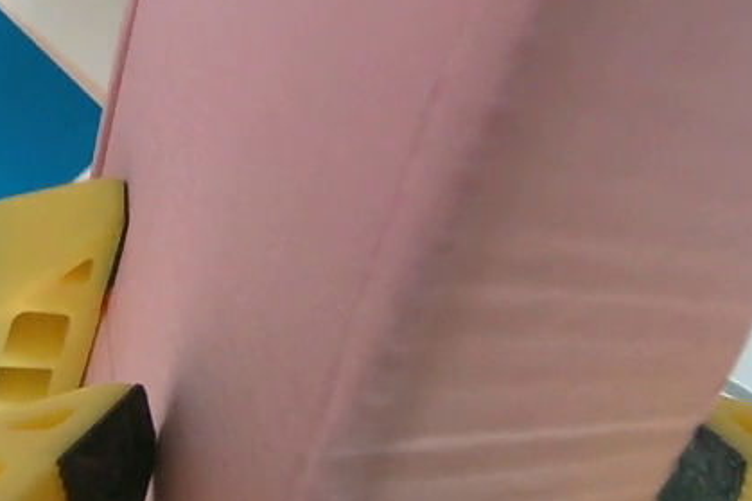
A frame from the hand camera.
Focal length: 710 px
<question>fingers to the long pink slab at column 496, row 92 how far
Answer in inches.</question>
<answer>2.4</answer>
